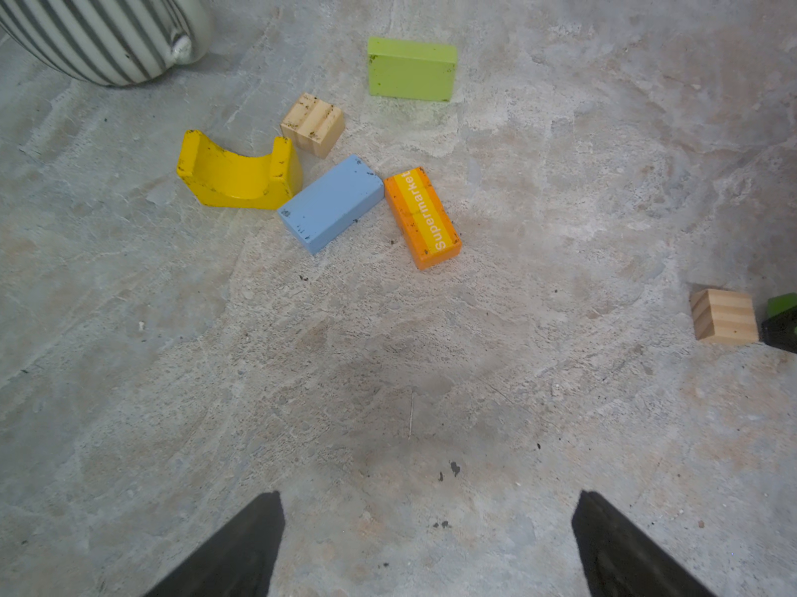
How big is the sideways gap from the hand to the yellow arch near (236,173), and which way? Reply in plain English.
The sideways correction needed to align the end effector with the yellow arch near (236,173) is 4.6 inches left.
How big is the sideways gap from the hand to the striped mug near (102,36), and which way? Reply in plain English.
The sideways correction needed to align the end effector with the striped mug near (102,36) is 7.0 inches left.
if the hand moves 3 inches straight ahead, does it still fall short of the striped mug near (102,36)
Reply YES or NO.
YES
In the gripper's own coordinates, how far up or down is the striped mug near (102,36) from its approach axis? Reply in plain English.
For the arm to point straight at the striped mug near (102,36), its up/down shift in the tool frame is 5.4 inches up.
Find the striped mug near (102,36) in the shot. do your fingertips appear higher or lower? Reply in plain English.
The fingertips are lower in the shot.
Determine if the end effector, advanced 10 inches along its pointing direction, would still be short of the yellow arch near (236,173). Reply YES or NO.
NO
